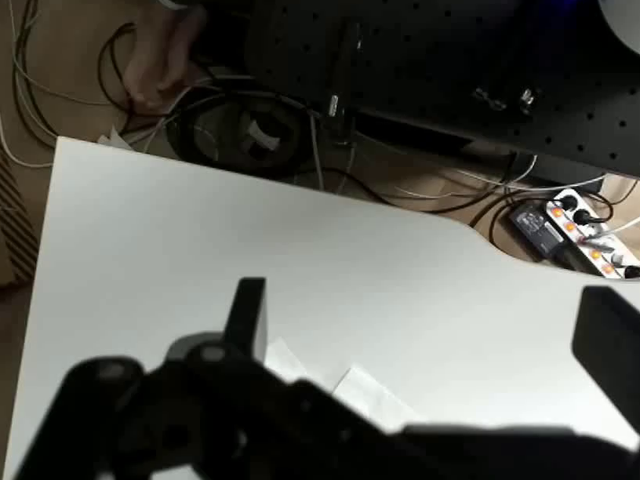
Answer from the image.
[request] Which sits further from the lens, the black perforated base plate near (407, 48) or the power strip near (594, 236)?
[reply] power strip
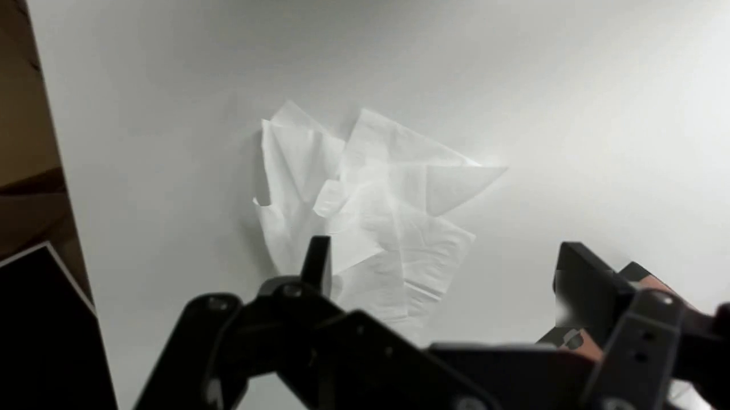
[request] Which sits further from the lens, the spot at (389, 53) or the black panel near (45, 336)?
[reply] black panel near (45, 336)
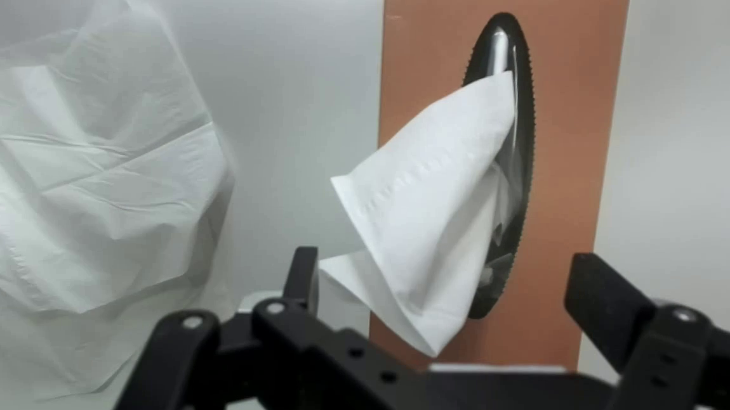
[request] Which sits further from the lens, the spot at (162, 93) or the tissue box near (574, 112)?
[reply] spot at (162, 93)
